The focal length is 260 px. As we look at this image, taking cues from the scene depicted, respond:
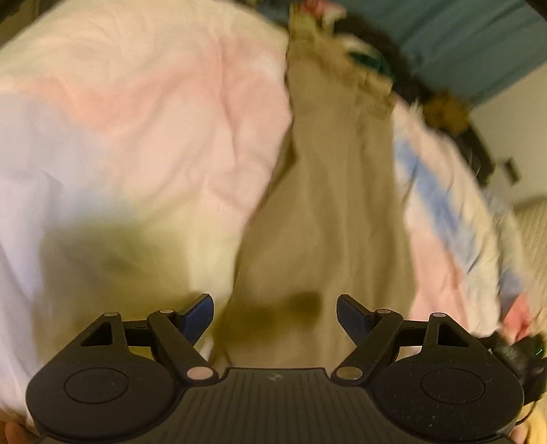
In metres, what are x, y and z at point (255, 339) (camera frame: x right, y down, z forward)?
(-0.015, 0.072, 0.170)

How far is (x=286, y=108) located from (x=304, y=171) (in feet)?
0.33

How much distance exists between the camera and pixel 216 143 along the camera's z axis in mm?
214

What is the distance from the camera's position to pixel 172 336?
0.258 feet

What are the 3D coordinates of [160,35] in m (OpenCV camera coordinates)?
(-0.145, -0.256, 0.217)

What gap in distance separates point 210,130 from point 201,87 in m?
0.06

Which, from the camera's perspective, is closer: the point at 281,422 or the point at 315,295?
the point at 281,422

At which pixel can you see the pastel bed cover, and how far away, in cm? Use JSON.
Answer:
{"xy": [154, 119], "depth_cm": 18.4}

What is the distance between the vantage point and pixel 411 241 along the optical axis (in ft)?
1.10

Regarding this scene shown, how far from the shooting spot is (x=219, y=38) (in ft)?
0.89

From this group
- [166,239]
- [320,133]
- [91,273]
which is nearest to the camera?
[91,273]

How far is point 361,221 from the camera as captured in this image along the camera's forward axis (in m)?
0.27

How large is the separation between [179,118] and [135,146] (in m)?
0.05

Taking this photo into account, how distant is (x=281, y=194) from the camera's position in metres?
0.22

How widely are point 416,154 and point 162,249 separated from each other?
53.9 cm

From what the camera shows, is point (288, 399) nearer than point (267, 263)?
Yes

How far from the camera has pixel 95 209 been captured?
0.14m

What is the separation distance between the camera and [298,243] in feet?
0.68
